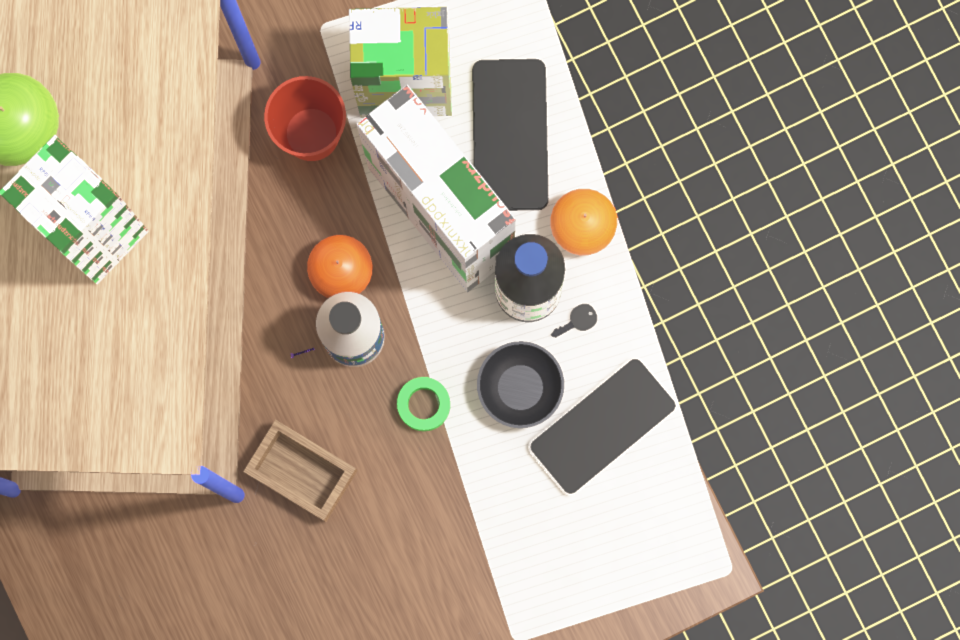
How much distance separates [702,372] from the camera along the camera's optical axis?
3081mm

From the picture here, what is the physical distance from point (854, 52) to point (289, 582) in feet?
3.69

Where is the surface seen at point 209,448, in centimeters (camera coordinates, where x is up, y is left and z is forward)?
(-12.8, 26.9, 245.8)

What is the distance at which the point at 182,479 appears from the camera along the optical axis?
2.45m

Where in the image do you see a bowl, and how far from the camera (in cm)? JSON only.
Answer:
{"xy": [520, 384], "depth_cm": 247.0}

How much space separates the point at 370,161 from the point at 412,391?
0.23 meters

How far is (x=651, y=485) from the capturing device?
2.46 m

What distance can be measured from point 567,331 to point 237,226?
0.35 meters

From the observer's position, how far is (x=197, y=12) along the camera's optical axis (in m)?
2.21

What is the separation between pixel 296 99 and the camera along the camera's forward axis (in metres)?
2.47

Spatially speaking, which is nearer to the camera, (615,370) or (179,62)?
(179,62)

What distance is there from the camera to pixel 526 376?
8.106ft

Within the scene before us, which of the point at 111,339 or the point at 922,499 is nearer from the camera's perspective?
the point at 111,339

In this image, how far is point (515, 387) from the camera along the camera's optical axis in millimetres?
2469

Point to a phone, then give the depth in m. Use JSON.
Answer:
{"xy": [602, 426], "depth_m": 2.460}

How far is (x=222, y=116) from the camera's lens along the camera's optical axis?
8.205 ft

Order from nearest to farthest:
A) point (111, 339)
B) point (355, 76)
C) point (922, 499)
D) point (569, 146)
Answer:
point (111, 339), point (355, 76), point (569, 146), point (922, 499)

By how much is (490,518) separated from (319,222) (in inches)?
13.55

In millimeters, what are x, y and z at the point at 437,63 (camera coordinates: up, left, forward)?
(241, 40, 2330)
